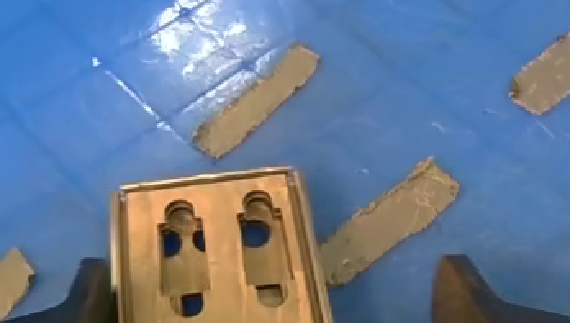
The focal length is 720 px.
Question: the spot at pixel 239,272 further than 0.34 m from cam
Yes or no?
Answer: no

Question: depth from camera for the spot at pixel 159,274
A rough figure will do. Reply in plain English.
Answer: Its depth is about 0.16 m.

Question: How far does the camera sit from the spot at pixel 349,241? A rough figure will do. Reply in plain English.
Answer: I'd say 0.18 m.

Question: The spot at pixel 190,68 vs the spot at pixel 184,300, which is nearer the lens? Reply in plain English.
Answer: The spot at pixel 184,300 is nearer.

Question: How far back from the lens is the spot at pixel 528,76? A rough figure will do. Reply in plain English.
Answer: I'd say 0.21 m.

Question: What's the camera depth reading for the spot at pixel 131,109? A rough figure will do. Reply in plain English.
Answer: Depth: 0.20 m.

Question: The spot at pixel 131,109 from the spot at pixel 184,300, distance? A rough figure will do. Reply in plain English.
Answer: That's roughly 0.07 m.

